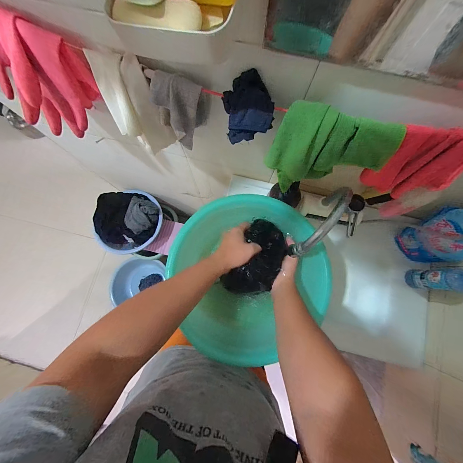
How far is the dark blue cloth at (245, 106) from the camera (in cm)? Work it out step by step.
Endpoints: (248, 69), (247, 141)
Actual span ≈ 11.2 cm
Span in the image = sqrt((248 - 247)^2 + (141 - 69)^2) = 72 px
Focal length ≈ 210 px
Distance from the camera = focal length * actual span / span in the image = 210 * 11.2 / 72 = 32.7 cm
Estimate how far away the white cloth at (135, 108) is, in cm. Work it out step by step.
Endpoints: (105, 52), (156, 154)
Actual span ≈ 19.4 cm
Span in the image = sqrt((156 - 105)^2 + (154 - 52)^2) = 114 px
Distance from the camera = focal length * actual span / span in the image = 210 * 19.4 / 114 = 35.7 cm
